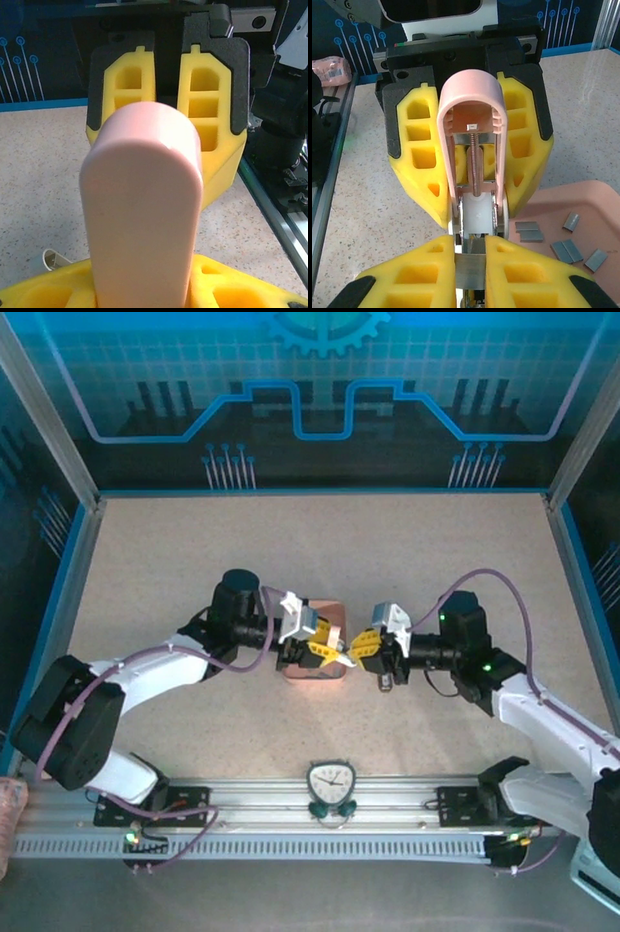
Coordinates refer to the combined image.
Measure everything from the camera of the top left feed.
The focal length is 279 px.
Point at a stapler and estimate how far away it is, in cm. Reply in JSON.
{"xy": [143, 214], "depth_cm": 4.7}
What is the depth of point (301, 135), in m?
0.359
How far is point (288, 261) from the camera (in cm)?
30.0
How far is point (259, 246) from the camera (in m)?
0.317
